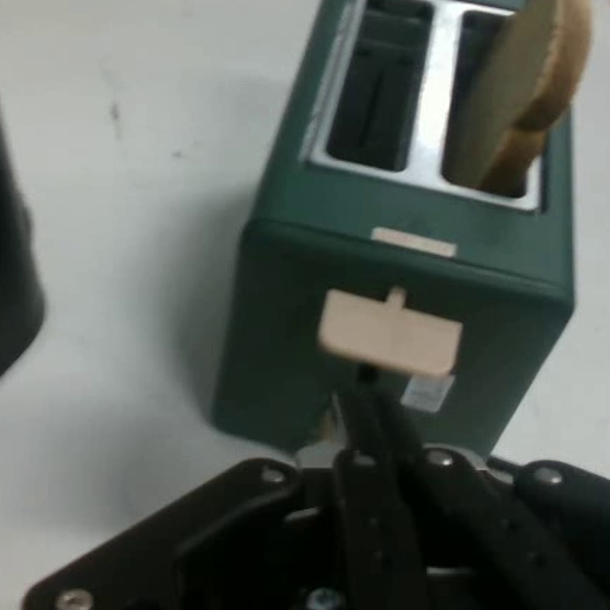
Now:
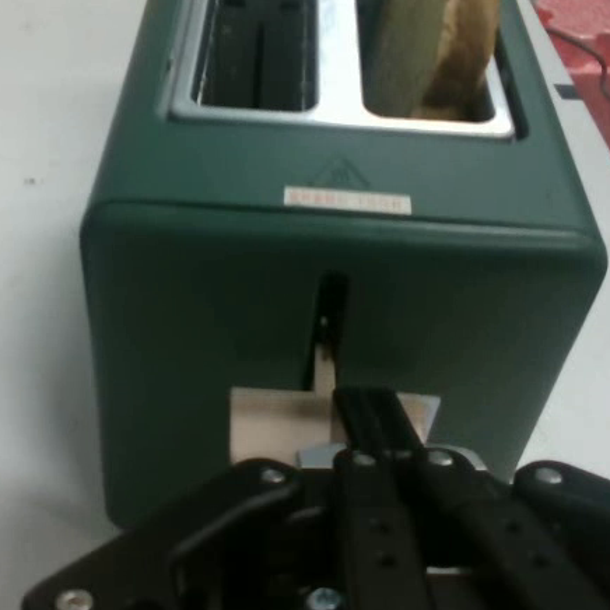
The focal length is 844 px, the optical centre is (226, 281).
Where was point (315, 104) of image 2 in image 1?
[406, 167]
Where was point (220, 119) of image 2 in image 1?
[340, 169]
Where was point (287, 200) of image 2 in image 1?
[376, 236]
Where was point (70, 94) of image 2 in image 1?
[215, 83]
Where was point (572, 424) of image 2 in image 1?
[567, 412]
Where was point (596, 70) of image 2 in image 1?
out of view
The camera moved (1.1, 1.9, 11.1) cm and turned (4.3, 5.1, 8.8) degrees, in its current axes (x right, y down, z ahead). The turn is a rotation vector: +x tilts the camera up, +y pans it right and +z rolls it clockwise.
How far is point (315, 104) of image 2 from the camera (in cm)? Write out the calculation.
In image 1: (406, 167)
Lens distortion: small
With the camera's turn undone = (406, 167) rotated by (-4.3, -5.1, -8.8) degrees = (314, 212)
Shift in y = 212 − 104 = 108 px
Pixels from centre = 212 − 281 = -69 px
Depth = (focal length × move down − pixels from centre × move ahead) ÷ shift = (844 × 1.9 − (-69) × 11.1) ÷ 108 = (1603.6 − (-765.9)) ÷ 108 = 2369.5 ÷ 108 = 21.9 cm
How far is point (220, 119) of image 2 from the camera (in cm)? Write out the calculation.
In image 1: (340, 169)
Lens distortion: small
With the camera's turn undone = (340, 169) rotated by (-4.3, -5.1, -8.8) degrees = (251, 223)
Shift in y = 223 − 119 = 104 px
Pixels from centre = 223 − 281 = -58 px
Depth = (focal length × move down − pixels from centre × move ahead) ÷ shift = (844 × 1.9 − (-58) × 11.1) ÷ 104 = (1603.6 − (-643.8)) ÷ 104 = 2247.4 ÷ 104 = 21.6 cm
